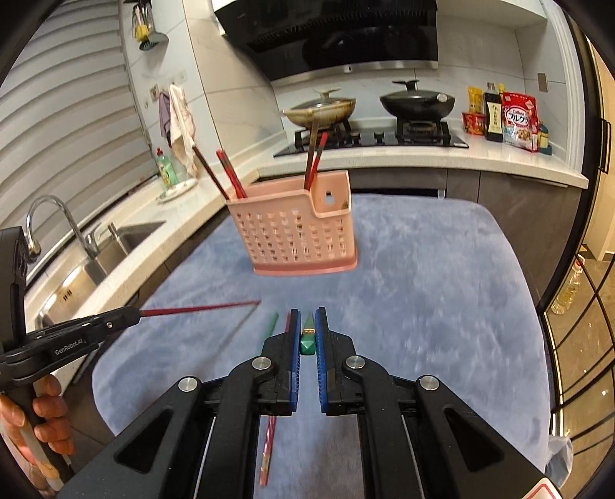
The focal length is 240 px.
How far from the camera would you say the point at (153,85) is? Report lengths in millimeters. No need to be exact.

693

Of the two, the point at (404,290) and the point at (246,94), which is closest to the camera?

point at (404,290)

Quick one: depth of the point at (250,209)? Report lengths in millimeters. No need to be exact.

338

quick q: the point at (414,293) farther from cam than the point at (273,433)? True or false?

True.

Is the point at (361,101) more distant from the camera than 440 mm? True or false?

True.

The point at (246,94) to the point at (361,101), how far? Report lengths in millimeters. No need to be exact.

590

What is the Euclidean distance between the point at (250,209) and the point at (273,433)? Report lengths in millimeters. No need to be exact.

298

